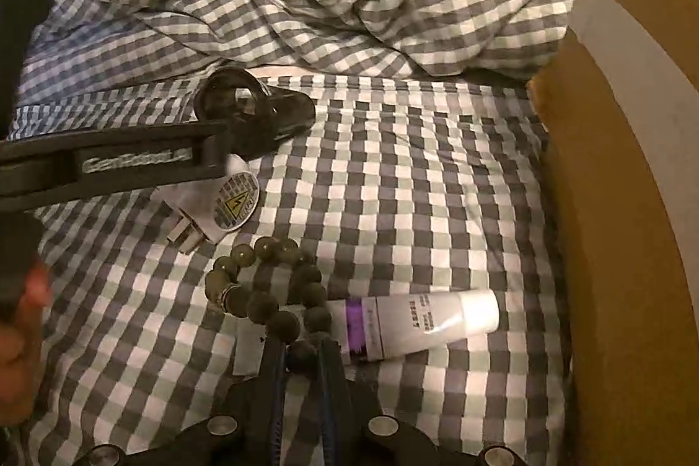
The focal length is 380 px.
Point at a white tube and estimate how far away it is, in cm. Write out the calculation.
Position in the image: (388, 327)
Opposite edges: (411, 294), (417, 351)
Size in the image = √((417 − 411)² + (351 − 294)²) = 57 px
Real size ≈ 2.4 cm
Depth = focal length × real size / size in the image = 380 × 2.4 / 57 = 16.0 cm
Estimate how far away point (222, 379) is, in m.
0.156
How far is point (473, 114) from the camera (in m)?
0.238
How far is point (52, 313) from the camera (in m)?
0.182
